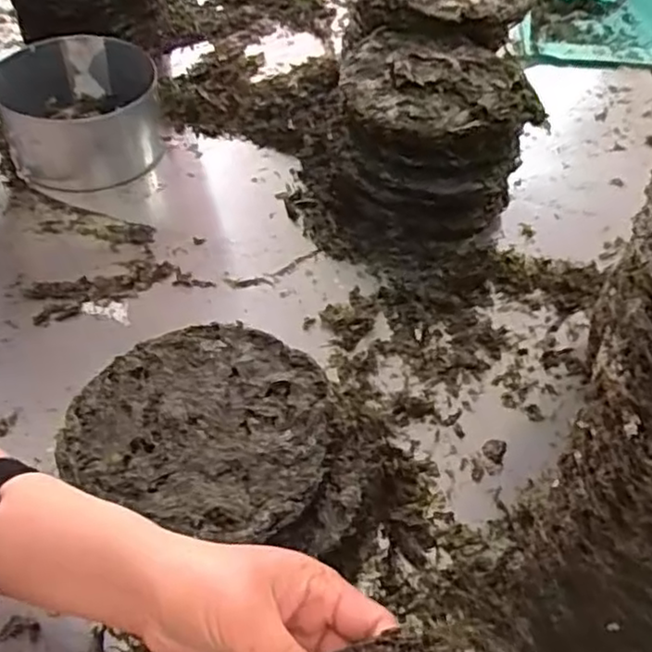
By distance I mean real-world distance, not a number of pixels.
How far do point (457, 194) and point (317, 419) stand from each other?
1.123ft

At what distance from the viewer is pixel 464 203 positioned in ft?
2.41

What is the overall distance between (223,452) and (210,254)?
0.30m

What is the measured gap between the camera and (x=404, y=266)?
0.72 m

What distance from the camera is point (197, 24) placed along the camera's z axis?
1075 mm

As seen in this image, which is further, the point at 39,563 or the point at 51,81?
the point at 51,81

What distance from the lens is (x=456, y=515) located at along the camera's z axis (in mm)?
541

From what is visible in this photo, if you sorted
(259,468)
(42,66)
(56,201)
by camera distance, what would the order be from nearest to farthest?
(259,468)
(56,201)
(42,66)

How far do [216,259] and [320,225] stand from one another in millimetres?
126

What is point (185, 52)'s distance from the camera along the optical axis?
1.03 m

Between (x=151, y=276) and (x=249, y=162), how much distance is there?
0.766 feet

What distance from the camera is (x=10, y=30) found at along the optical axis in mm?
1052

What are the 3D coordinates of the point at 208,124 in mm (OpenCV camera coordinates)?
(-156, -267, 902)

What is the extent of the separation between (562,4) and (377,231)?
656 millimetres

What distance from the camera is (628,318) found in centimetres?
27.9

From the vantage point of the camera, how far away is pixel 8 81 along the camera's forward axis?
0.84 metres

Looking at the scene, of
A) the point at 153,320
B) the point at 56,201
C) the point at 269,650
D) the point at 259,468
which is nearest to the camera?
the point at 269,650

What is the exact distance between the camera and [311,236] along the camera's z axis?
75.9 centimetres

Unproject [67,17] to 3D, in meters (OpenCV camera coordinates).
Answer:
(-0.352, -0.419, 0.924)

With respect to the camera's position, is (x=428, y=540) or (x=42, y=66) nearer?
(x=428, y=540)

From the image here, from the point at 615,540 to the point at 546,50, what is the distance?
92.1 cm

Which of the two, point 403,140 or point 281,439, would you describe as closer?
point 281,439

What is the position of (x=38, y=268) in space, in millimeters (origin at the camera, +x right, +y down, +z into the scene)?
(-302, -61, 700)
